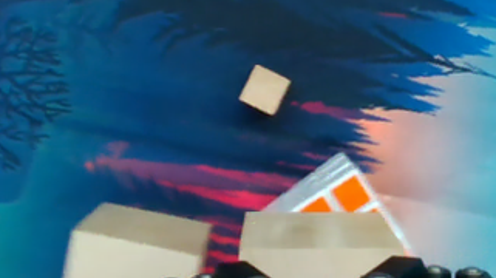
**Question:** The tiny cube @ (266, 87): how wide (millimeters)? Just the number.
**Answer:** 19

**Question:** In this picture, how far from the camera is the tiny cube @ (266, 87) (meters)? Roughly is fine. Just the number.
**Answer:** 0.36

